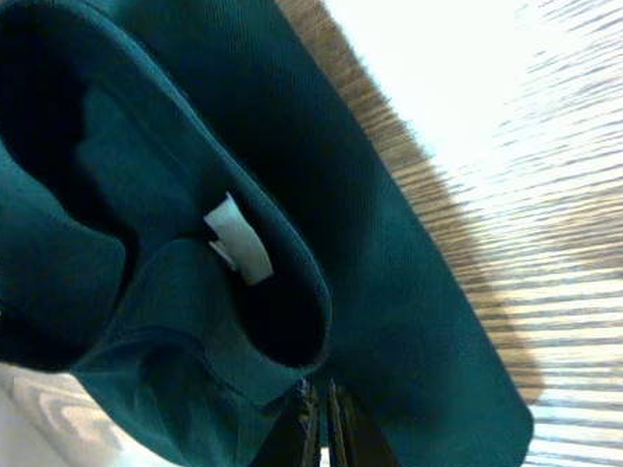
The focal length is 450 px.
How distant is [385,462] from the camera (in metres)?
0.060

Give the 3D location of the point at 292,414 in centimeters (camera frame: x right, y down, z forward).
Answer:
(-0.3, 3.0, 7.5)

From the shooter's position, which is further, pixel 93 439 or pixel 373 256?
pixel 93 439

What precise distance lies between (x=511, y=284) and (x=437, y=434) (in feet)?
0.209

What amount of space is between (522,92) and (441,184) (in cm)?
3.4

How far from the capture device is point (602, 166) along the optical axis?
0.348 feet

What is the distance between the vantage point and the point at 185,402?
0.675ft

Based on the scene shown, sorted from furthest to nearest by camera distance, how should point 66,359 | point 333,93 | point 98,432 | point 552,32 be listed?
point 98,432 → point 66,359 → point 333,93 → point 552,32

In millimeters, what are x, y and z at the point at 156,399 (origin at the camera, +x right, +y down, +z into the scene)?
(-70, 76, 208)

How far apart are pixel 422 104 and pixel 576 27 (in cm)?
4.0

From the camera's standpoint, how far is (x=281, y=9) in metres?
0.133

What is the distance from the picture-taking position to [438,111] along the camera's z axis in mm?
122

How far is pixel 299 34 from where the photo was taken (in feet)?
0.439

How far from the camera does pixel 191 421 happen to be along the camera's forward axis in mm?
206

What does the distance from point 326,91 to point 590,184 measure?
0.075m

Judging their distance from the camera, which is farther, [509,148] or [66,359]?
[66,359]

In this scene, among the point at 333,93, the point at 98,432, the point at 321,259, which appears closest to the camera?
the point at 333,93

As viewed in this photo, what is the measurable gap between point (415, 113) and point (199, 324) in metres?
0.108

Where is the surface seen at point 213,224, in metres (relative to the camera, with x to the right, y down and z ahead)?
(-0.034, -0.003, 0.162)

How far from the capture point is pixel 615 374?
13.1 cm

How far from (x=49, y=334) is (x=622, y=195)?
0.201m

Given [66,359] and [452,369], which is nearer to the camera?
[452,369]

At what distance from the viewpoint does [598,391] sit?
137 mm
